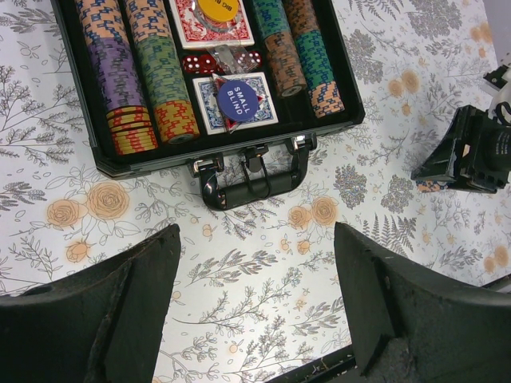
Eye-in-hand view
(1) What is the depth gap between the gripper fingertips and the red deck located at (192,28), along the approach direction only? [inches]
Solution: About 11.2in along the axis.
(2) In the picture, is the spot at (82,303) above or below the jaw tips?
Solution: The spot at (82,303) appears below the jaw tips in the picture.
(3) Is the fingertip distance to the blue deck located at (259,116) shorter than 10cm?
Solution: No.
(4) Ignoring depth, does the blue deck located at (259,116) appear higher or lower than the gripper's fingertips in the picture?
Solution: In the picture, the blue deck located at (259,116) appears higher than the gripper's fingertips.
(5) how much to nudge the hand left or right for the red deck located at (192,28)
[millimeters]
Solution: It's 74mm to the left.
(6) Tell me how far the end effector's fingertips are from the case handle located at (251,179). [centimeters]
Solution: 23.2cm.
